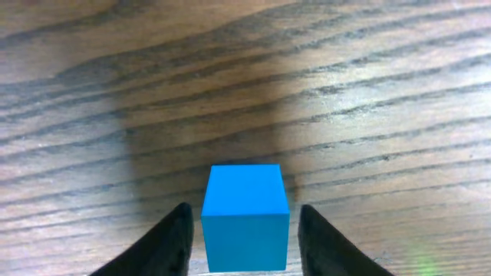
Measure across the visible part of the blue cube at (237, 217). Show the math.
Real size: about 2.6 cm
Edge pixels: (202, 219), (288, 216)
Apparent size = sqrt((288 - 202)^2 + (219 - 216)^2) = 86 px
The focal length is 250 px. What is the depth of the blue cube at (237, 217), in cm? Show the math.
Distance = focal length * real size / apparent size = 250 * 2.6 / 86 = 7.6 cm
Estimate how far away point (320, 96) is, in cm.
8.2
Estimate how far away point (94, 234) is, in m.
0.109
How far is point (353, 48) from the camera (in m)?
0.075
